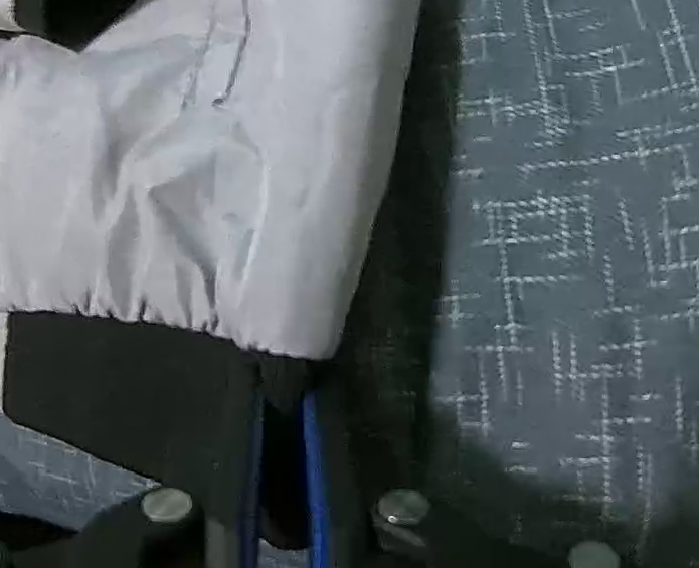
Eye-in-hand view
Question: distance camera pixel (443, 61)
Answer: 15.7 centimeters

Question: How do pixel (441, 530) and pixel (444, 324) compare, which is closer to the camera?
Answer: pixel (441, 530)

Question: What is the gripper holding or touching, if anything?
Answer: The dark jaws at the bottom appear to be at the gathered edge of a pale fabric item, though it's hard to tell if they grip it.

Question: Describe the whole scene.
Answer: A pale grey or white fabric item with a gathered, elasticated edge fills the upper left. Dark gripper parts with blue edges and round metal fasteners show along the bottom. Behind them is a blue-grey fabric surface with a pattern of light, crossing dashed lines.

Question: What depth does the camera see the spot at (132, 62) at?
Answer: 19.8 centimeters

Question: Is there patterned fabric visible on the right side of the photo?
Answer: Yes, there is.

Question: How far off is pixel (461, 35) from whoever took this picture?
Answer: 15.6 centimeters

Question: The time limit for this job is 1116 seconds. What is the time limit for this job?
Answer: 1116 seconds

